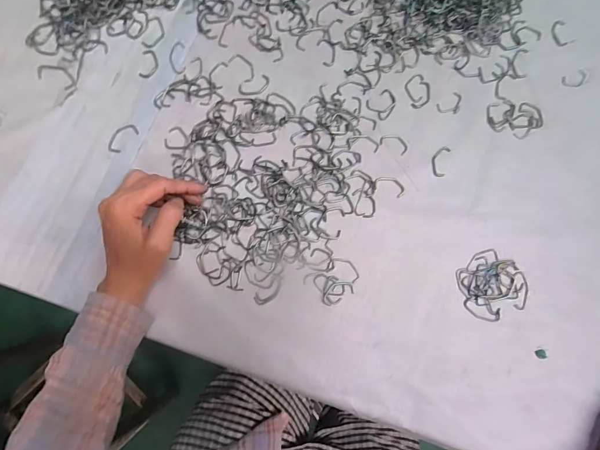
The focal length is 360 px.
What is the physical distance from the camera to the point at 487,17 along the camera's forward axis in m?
0.433

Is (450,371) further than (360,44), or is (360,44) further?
(360,44)

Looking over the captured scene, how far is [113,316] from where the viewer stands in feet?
1.093

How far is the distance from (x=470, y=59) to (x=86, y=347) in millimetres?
504

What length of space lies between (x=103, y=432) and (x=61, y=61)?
388 mm

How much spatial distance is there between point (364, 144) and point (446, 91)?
0.121m

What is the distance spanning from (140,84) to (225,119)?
0.101m

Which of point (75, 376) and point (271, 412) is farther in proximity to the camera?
point (271, 412)

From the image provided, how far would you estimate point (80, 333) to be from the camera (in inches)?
13.07

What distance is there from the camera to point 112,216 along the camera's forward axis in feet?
1.105

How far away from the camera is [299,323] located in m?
0.386

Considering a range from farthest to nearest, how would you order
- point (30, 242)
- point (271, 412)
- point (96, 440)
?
1. point (271, 412)
2. point (30, 242)
3. point (96, 440)

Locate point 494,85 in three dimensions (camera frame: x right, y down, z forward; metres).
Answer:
(0.234, -0.166, 0.426)

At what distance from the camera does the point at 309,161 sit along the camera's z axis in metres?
0.413

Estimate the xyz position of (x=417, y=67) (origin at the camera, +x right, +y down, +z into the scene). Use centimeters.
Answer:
(14.1, -18.6, 43.1)

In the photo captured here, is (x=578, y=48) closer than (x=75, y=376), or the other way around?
(x=75, y=376)

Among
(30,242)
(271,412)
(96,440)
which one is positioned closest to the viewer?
(96,440)

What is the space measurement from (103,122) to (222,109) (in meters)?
0.129

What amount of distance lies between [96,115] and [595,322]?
599mm

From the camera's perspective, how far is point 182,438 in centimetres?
43.1

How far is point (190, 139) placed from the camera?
416mm

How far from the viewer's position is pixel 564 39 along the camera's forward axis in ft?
1.424

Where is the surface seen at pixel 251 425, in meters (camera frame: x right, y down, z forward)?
(-0.058, 0.241, 0.434)
